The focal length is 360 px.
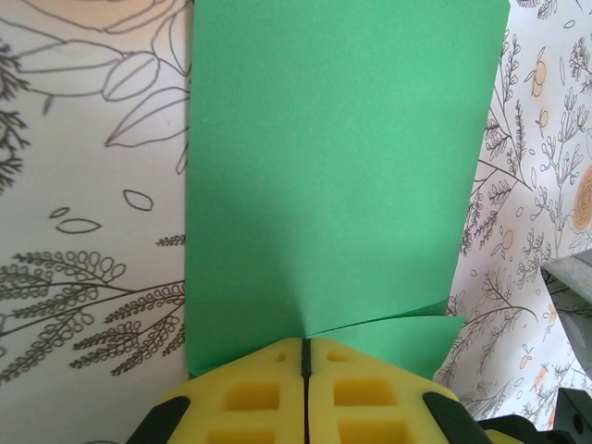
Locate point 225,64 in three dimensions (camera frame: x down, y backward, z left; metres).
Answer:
(-0.030, -0.068, 0.014)

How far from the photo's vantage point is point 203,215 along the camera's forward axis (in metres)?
0.071

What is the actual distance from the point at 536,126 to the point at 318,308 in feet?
0.426

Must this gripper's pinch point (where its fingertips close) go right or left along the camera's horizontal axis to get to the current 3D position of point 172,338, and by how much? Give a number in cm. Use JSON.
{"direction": "left", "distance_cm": 2.8}

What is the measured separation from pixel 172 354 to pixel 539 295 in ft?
0.657

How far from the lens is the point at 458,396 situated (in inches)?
6.26

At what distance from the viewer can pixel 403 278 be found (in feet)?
0.375

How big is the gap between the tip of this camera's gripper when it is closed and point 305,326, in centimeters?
0.7

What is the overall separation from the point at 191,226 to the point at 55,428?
0.043 meters

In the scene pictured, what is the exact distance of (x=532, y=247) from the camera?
0.177 meters

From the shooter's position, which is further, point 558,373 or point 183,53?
point 558,373

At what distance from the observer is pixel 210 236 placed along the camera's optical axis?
7.3 centimetres

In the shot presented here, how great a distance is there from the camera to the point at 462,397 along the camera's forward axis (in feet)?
0.531

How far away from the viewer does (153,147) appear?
0.210ft

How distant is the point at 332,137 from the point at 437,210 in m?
0.052

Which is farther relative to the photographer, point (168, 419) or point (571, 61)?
point (571, 61)

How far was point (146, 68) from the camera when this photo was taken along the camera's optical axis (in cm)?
6.1

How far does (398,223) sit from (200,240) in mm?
60

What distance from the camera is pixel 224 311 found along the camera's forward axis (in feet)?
0.258

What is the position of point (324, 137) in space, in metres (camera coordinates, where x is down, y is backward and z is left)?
(-0.020, -0.084, -0.006)

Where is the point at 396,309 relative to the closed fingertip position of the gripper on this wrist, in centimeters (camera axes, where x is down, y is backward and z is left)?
(-0.6, -2.2, -2.9)

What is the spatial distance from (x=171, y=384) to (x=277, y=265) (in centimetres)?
3.4

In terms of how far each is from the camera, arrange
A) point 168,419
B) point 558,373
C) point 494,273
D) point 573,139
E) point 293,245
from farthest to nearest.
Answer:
point 558,373 > point 573,139 > point 494,273 > point 293,245 > point 168,419

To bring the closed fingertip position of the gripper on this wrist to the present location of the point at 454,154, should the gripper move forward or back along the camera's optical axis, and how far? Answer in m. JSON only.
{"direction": "forward", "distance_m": 0.023}

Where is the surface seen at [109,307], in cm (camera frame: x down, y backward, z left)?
(1.5, -6.5, 3.4)

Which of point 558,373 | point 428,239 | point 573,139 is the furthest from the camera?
point 558,373
